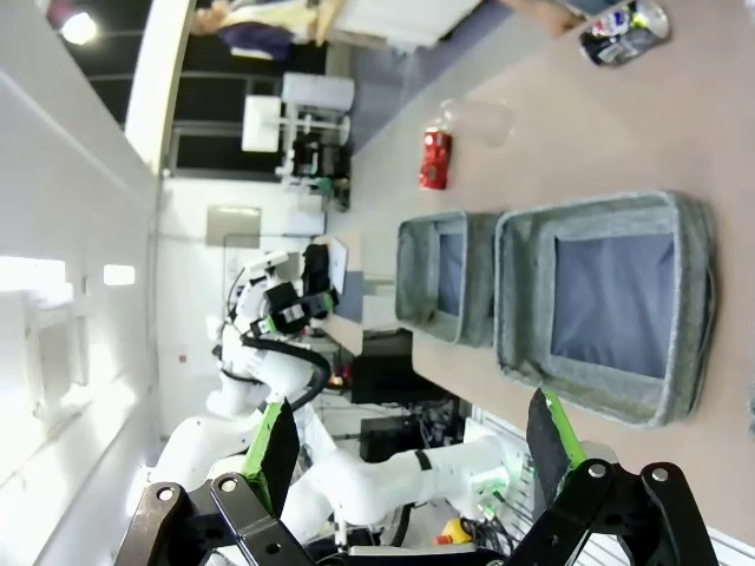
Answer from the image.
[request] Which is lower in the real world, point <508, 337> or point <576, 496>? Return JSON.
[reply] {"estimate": "point <508, 337>"}
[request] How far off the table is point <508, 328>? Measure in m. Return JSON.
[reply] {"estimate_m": 0.064}
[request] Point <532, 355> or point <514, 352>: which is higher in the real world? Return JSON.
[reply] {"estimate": "point <514, 352>"}
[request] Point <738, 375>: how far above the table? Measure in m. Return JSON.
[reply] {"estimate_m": 0.000}
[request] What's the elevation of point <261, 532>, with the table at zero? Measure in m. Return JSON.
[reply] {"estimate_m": 0.409}
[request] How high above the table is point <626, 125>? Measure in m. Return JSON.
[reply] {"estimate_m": 0.000}
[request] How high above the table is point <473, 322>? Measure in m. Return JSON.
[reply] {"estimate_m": 0.067}
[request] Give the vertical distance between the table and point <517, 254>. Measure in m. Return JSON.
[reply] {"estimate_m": 0.052}
